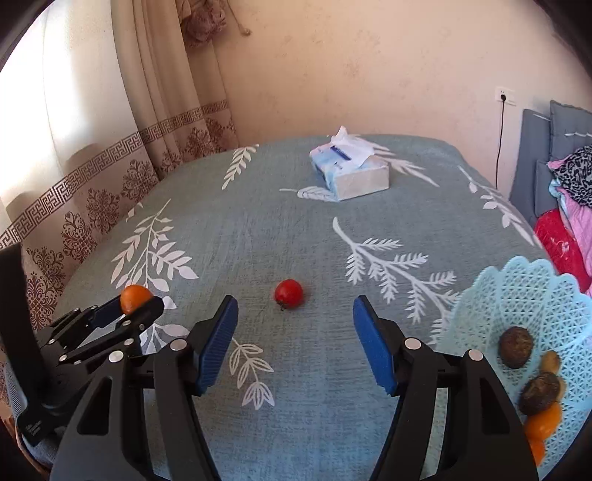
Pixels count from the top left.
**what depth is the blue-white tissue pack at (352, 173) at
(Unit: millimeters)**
Approximately 304 millimeters.

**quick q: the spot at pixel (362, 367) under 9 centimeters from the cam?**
No.

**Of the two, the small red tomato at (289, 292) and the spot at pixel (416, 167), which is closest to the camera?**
The small red tomato at (289, 292).

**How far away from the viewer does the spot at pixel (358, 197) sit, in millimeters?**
Approximately 327 millimeters.

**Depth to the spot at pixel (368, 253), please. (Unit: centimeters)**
Approximately 24.5 centimeters.

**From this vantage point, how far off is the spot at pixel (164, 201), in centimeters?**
Approximately 45.3 centimeters.

